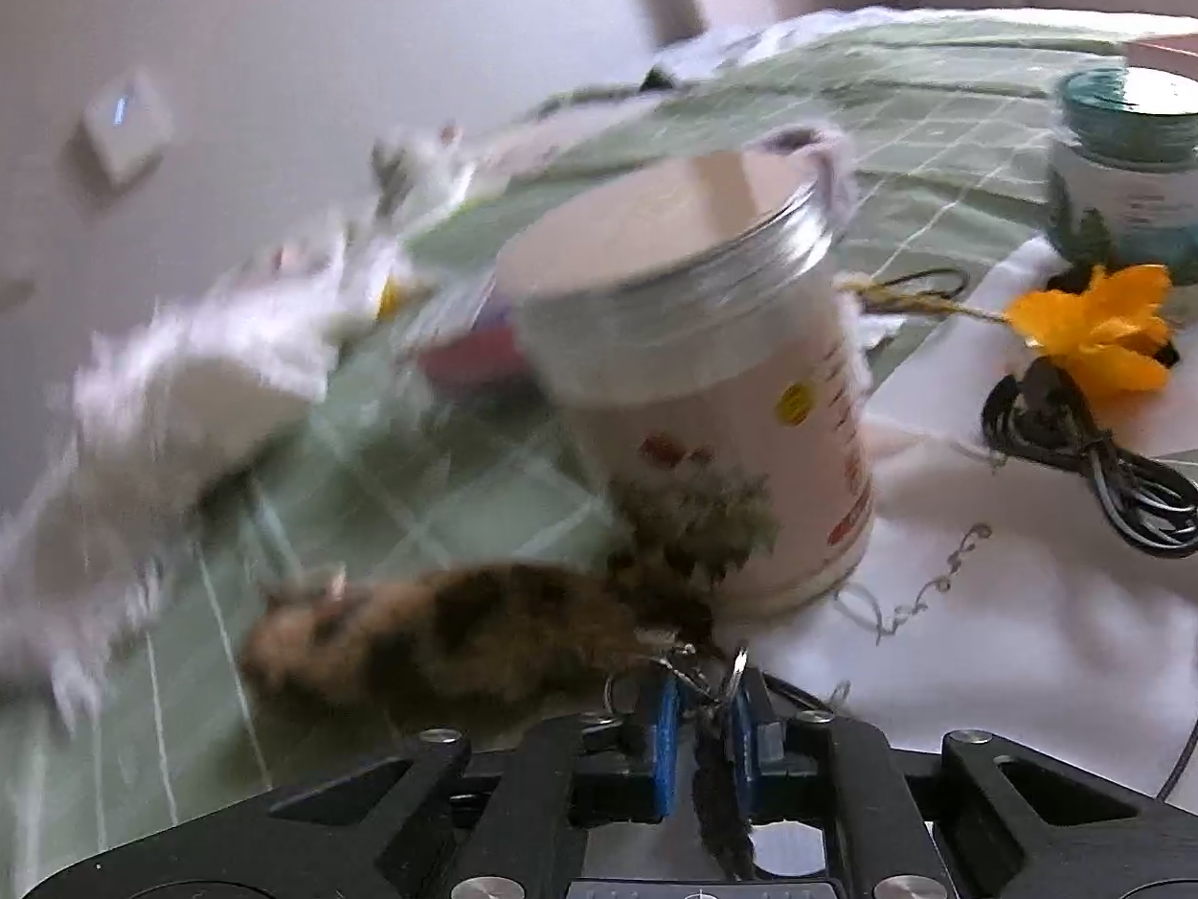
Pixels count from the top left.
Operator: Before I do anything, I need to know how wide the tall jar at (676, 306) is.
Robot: Probably around 6.4 cm.
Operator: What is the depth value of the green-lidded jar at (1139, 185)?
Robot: 19.5 cm.
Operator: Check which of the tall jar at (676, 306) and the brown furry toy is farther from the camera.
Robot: the brown furry toy
